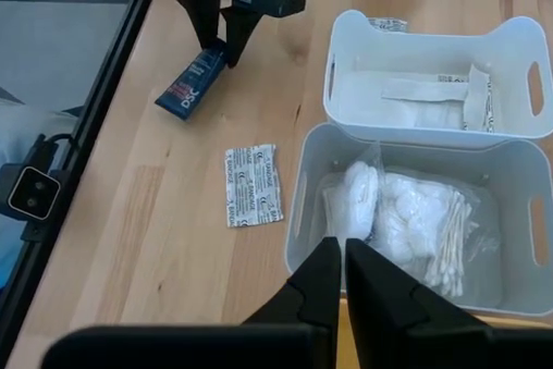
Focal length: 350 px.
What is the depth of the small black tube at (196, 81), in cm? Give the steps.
Real size ~ 9.7 cm
Edges: (169, 111), (225, 52)
Size in pixels = sqrt((225 - 169)**2 + (111 - 52)**2) = 81 px
Distance = focal length * real size / size in pixels = 350 * 9.7 / 81 = 41.9 cm
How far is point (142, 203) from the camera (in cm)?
37.1
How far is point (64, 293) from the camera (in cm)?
33.8
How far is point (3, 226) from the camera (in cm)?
59.3
